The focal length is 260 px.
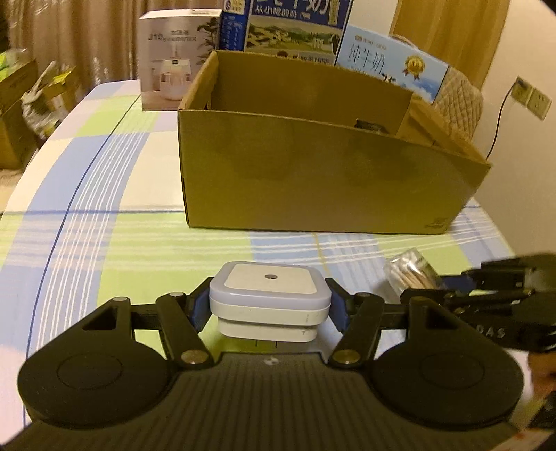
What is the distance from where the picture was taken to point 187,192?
0.718 feet

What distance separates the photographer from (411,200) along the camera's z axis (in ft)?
0.81

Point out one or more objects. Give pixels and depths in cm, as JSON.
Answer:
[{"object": "white humidifier carton", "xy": [173, 66], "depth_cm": 35.3}, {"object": "white square night light", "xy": [270, 301], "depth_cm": 11.1}, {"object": "swab bag", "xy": [410, 273], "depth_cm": 19.0}, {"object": "open cardboard box", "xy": [312, 180], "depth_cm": 21.8}]

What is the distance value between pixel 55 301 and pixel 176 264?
128 millimetres

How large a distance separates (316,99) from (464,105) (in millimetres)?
704

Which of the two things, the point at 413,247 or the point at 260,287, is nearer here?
the point at 260,287

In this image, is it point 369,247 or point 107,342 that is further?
point 369,247

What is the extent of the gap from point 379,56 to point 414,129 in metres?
0.25

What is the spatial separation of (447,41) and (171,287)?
3.110ft

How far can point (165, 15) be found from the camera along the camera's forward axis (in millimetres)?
293

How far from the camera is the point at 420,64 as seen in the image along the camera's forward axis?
419 millimetres

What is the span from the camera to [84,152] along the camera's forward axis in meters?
0.31

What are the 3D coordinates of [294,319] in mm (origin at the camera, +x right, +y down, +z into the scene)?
(11, 46, 113)

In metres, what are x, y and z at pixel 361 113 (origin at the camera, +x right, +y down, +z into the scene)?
(0.150, -0.176, 0.385)

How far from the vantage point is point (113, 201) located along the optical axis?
0.26m

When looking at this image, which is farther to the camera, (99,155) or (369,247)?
(99,155)

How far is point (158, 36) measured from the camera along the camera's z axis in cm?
30.8

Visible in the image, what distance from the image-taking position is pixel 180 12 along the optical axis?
0.30 meters
